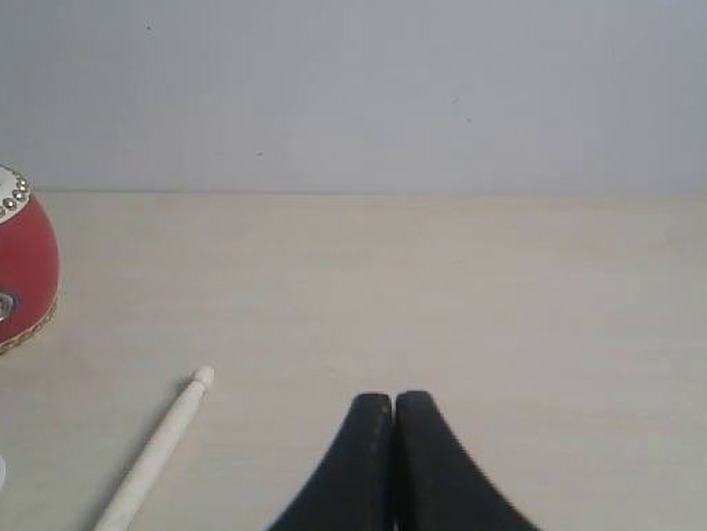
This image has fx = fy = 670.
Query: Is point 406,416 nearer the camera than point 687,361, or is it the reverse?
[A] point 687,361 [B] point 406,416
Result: [B]
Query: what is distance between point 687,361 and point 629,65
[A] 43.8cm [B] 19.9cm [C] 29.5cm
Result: [C]
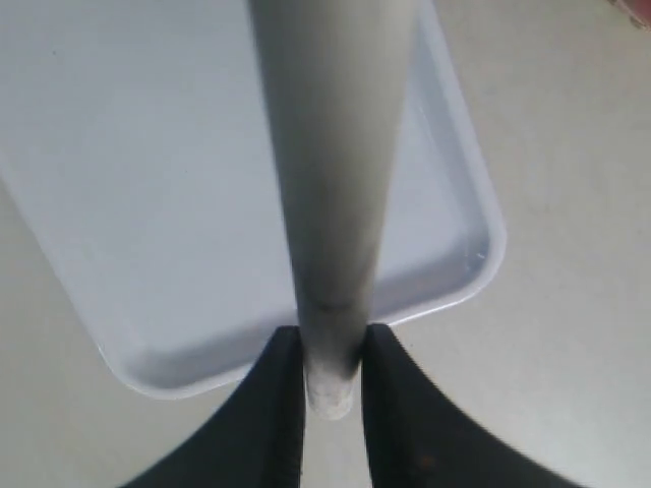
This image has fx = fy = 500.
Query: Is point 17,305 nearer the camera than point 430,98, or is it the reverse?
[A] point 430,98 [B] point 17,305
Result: [A]
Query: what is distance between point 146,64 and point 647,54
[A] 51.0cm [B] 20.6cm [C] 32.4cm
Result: [B]
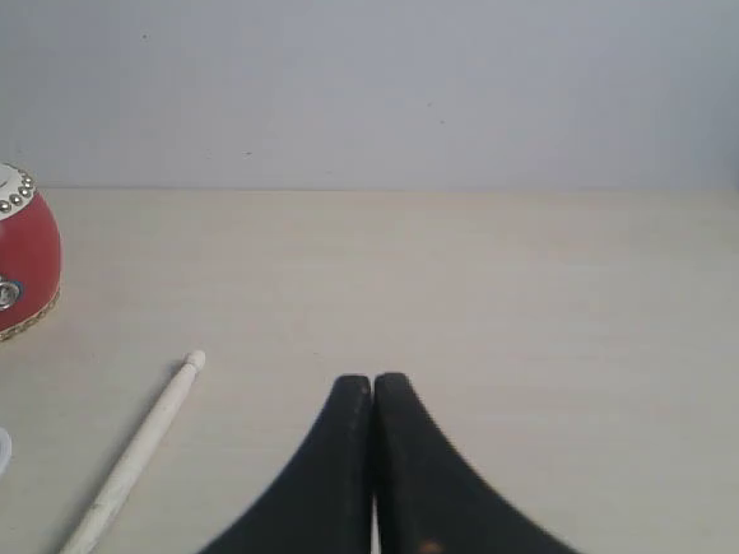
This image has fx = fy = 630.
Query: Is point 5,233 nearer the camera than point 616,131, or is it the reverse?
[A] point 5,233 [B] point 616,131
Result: [A]
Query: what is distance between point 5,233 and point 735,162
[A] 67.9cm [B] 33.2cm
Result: [A]
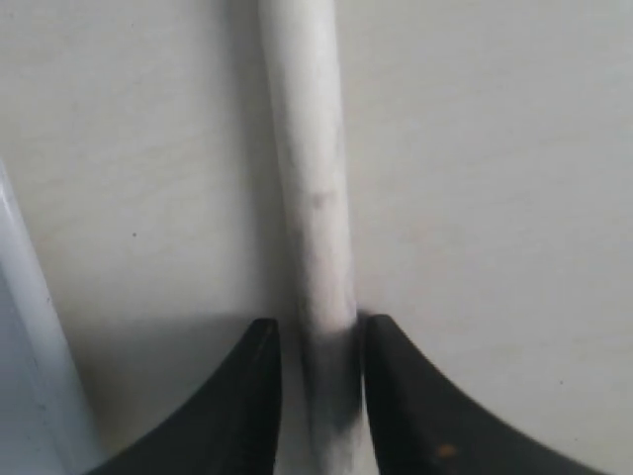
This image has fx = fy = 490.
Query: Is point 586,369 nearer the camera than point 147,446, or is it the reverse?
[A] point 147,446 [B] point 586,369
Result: [A]
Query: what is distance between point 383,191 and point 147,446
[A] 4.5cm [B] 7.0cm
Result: [B]
